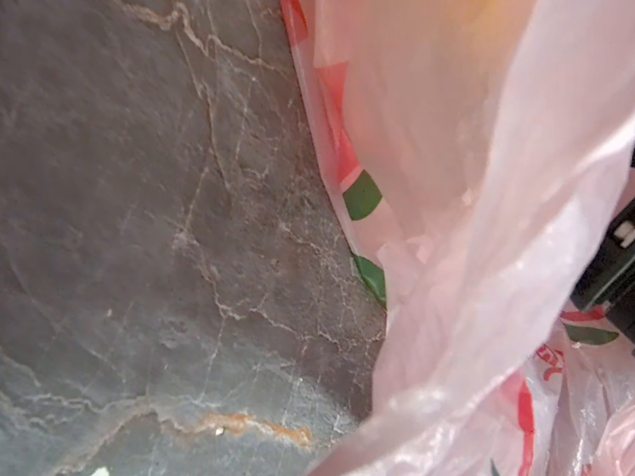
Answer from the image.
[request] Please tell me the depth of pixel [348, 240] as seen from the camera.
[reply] 20.3 cm
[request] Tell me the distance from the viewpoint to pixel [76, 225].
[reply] 12.6 cm
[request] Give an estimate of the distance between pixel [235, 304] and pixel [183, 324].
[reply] 1.9 cm
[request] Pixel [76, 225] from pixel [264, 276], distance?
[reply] 6.3 cm
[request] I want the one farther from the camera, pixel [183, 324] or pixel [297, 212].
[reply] Pixel [297, 212]
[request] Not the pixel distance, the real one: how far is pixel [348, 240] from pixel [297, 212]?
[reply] 2.8 cm
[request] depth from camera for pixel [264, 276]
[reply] 17.4 cm
